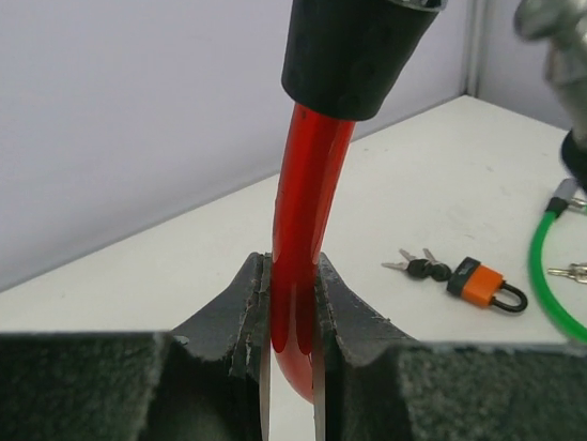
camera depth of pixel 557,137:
635 millimeters
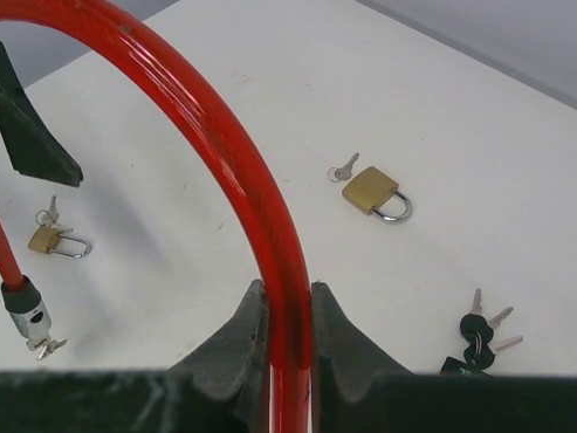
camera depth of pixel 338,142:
553 millimeters
